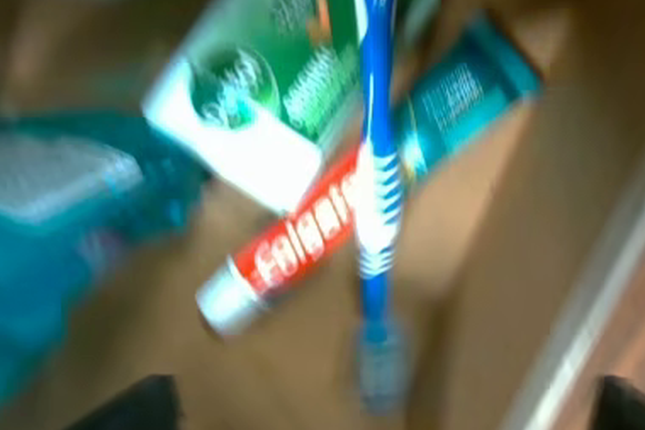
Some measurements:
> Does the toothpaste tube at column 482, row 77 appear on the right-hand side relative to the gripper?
Yes.
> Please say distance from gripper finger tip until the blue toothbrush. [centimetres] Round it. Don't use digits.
Nine centimetres.
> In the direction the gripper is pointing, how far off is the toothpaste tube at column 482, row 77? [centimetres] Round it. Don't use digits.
Twelve centimetres.
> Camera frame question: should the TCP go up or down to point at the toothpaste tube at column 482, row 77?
Up.
